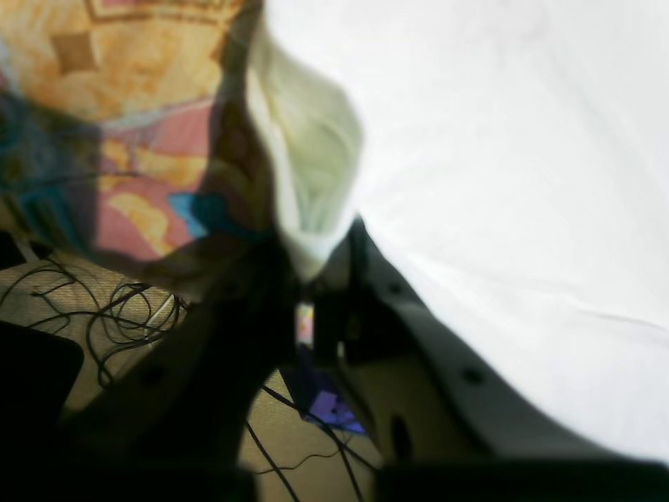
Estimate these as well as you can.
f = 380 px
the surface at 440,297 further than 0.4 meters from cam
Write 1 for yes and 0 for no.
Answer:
0
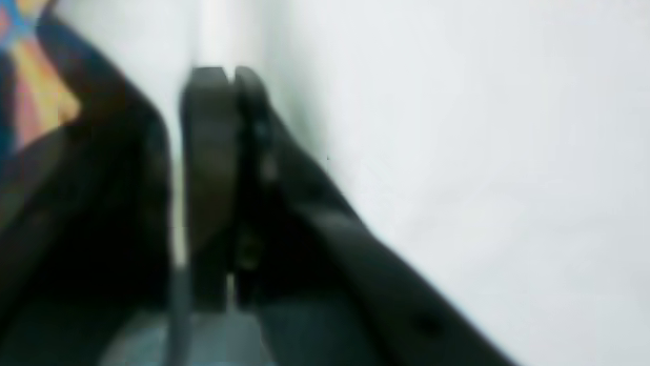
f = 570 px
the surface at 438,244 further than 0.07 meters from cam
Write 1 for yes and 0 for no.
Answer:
1
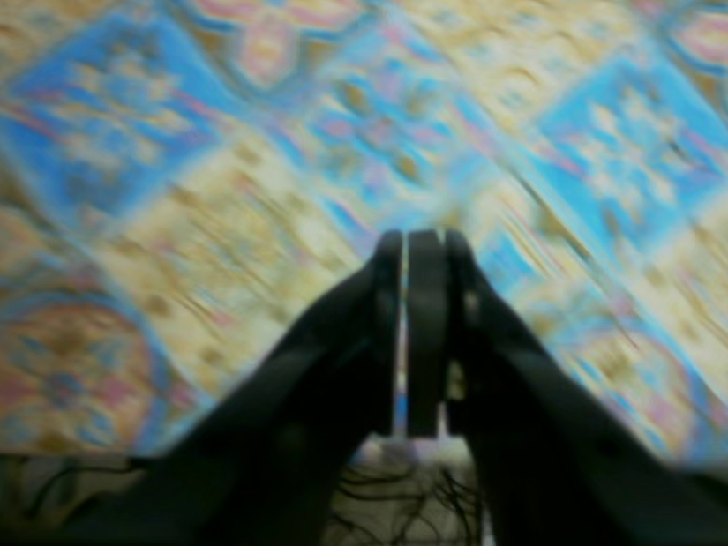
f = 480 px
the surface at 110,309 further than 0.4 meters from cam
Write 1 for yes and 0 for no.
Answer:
0
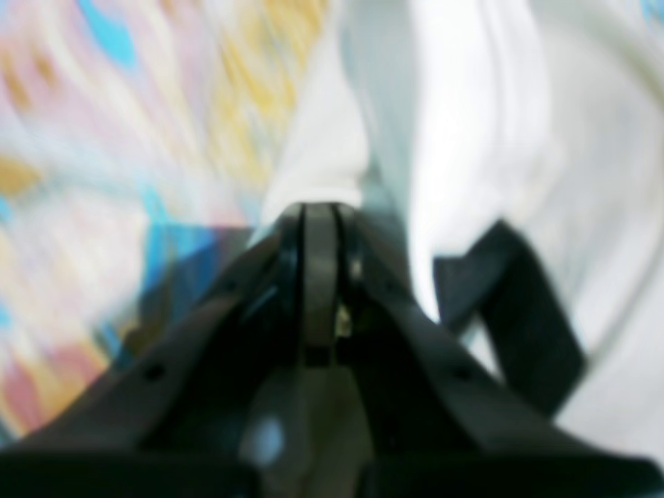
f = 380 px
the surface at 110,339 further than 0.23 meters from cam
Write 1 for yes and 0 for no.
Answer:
0
